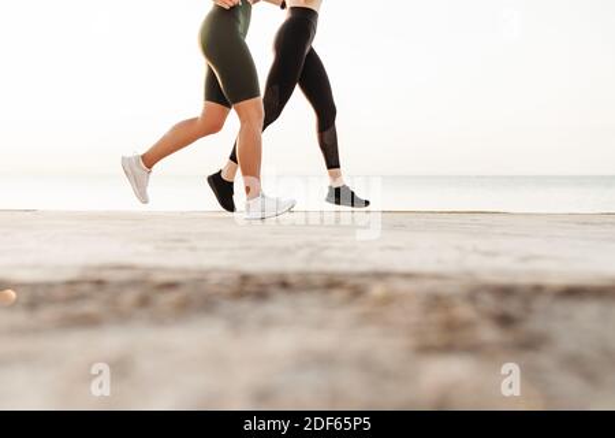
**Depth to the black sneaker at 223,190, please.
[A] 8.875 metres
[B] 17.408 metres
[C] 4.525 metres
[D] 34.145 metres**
C

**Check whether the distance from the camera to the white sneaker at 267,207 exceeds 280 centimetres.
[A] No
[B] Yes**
B

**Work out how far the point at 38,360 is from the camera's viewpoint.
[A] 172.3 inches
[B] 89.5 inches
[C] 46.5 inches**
B

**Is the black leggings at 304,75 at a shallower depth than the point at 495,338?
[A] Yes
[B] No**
B

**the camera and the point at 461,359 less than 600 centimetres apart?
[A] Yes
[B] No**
A

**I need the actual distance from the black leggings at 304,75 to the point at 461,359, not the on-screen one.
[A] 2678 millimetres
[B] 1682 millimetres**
A

